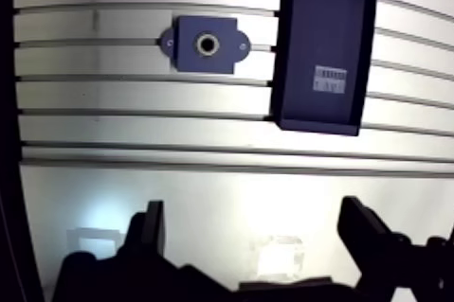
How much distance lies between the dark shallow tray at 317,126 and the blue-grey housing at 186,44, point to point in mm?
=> 211 mm
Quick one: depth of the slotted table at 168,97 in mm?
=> 496 mm
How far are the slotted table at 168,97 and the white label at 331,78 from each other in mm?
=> 234 mm
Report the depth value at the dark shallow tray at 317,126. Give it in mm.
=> 485 mm
